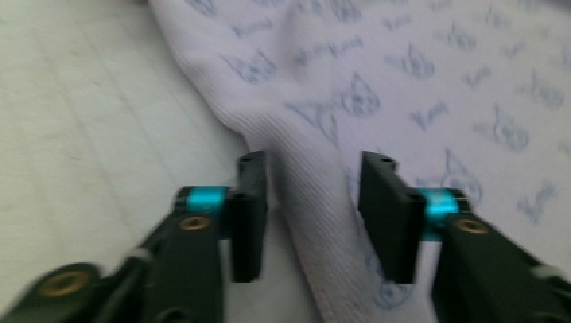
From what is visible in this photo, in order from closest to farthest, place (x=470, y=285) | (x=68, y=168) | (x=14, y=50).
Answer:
(x=470, y=285) < (x=68, y=168) < (x=14, y=50)

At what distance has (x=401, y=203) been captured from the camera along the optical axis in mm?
74

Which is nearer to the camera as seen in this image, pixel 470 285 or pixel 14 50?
pixel 470 285

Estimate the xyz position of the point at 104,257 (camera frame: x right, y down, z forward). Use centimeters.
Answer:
(-5.9, 3.1, 9.4)

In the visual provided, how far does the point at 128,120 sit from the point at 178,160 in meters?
0.031

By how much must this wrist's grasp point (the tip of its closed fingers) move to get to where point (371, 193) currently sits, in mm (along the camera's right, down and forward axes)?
(17, 2, -22)

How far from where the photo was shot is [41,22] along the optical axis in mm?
152

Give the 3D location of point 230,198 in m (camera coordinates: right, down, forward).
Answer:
(-0.014, 0.009, 0.072)

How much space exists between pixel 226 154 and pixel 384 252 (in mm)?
71

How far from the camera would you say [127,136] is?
12.1cm

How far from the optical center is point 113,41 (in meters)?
0.153

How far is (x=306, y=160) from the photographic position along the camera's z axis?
9.5 cm

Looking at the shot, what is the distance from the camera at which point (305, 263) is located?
0.285ft

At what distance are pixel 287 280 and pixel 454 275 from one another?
0.053m

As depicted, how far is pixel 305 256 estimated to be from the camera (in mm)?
87

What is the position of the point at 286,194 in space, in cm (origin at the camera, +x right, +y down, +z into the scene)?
(0.0, 1.1, 9.3)

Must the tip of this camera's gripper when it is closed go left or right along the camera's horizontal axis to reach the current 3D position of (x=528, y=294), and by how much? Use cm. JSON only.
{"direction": "right", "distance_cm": 3.3}

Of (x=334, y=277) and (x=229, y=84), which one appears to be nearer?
(x=334, y=277)

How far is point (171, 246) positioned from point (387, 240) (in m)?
0.056

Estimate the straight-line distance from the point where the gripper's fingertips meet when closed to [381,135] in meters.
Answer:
0.049

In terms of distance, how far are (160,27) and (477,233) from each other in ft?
0.530

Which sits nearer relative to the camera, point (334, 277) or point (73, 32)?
point (334, 277)

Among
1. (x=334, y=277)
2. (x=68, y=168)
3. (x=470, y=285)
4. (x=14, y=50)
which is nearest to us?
(x=470, y=285)

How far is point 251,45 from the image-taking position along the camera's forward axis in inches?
6.13

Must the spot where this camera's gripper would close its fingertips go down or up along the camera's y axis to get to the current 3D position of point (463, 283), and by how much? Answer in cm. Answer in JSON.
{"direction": "down", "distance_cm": 1.7}

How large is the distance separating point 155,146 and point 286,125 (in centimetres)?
5.9

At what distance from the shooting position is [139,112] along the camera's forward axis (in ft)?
0.424
